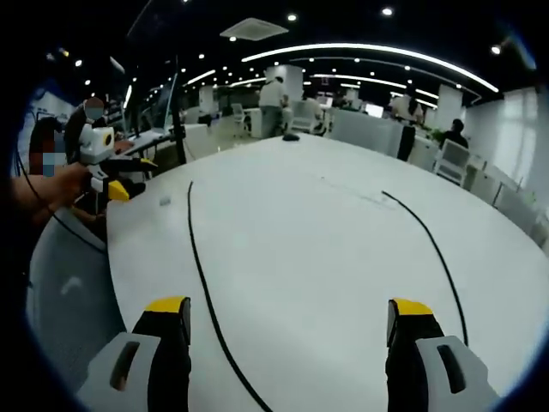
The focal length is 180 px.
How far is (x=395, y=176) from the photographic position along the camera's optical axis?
0.618 metres

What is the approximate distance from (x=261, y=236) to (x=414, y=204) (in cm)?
45.6

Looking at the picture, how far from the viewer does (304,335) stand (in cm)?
18.4

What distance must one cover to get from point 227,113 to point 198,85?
58.80 inches

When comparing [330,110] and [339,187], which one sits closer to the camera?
[339,187]

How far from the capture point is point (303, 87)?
491.4cm

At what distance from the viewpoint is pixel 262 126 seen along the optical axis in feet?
12.343

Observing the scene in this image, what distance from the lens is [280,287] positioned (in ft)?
0.803

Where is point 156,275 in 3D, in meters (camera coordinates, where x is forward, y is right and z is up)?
(0.241, -0.212, -0.107)

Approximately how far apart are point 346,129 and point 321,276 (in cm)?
108.1

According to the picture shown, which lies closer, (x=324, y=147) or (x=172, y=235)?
(x=172, y=235)

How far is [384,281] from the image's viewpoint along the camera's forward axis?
24.3cm

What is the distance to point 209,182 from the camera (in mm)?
527

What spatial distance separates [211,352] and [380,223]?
1.308ft

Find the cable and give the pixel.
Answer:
(199, 267)

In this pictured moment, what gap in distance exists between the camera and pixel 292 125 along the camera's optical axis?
3389 mm

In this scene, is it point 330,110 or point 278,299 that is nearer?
point 278,299

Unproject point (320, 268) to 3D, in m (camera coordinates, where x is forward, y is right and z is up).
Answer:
(0.273, 0.061, -0.088)
